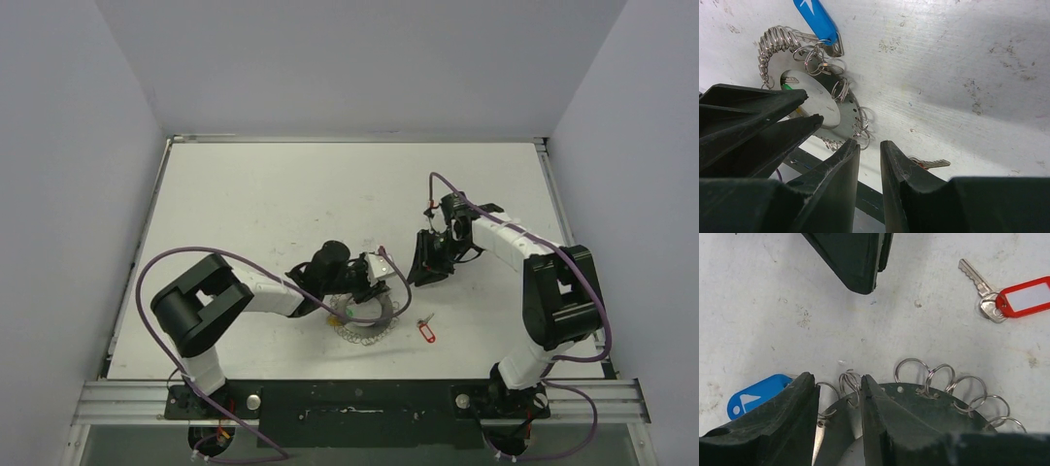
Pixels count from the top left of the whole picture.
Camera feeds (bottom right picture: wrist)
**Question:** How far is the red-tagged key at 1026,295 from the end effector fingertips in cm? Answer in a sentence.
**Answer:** I estimate 14.2 cm.

